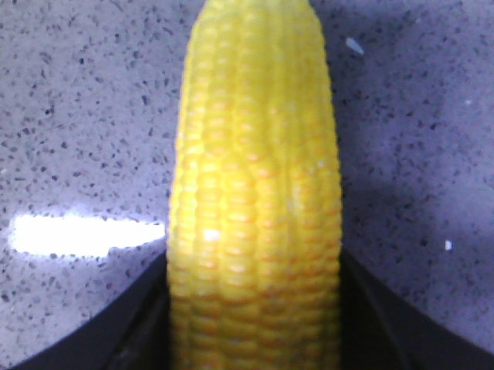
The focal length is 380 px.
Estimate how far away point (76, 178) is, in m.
0.135
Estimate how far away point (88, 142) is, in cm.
13.4
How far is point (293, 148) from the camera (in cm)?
8.8
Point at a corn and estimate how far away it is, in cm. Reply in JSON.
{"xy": [255, 200], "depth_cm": 8.3}
